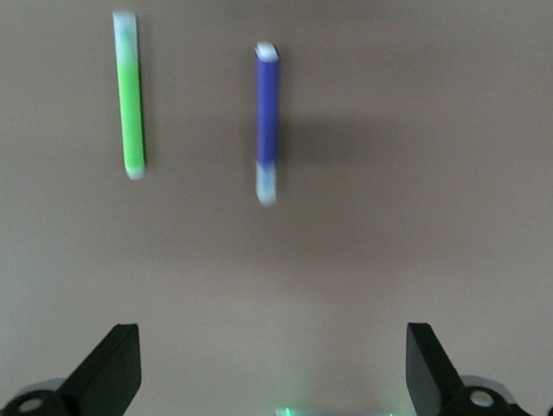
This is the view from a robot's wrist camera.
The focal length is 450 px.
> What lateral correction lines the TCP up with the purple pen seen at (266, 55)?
For the purple pen seen at (266, 55): 1.6 cm left.
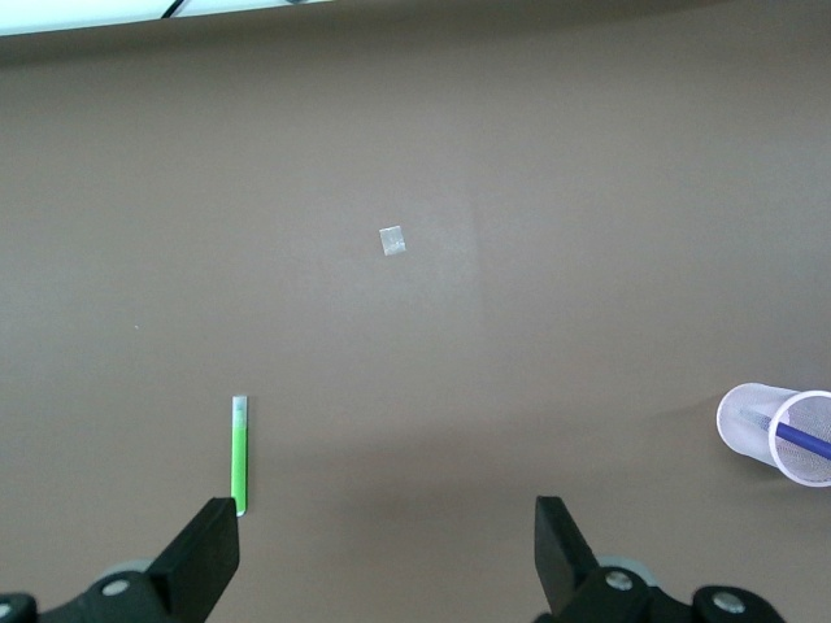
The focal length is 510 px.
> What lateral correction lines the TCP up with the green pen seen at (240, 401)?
For the green pen seen at (240, 401): 19.1 cm left.
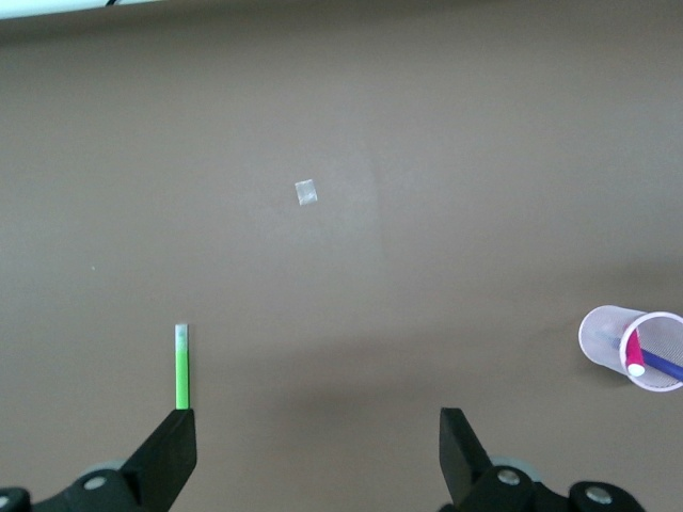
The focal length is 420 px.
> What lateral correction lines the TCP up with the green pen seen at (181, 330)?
For the green pen seen at (181, 330): 21.0 cm left.
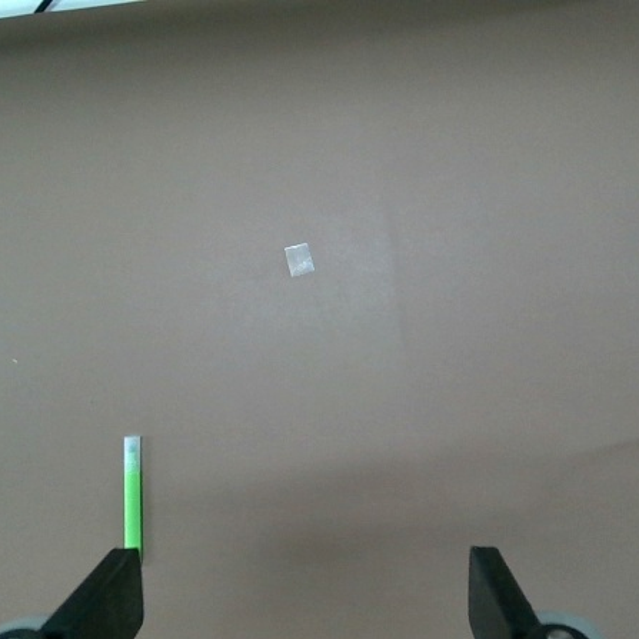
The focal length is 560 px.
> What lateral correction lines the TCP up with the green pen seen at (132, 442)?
For the green pen seen at (132, 442): 20.2 cm left.
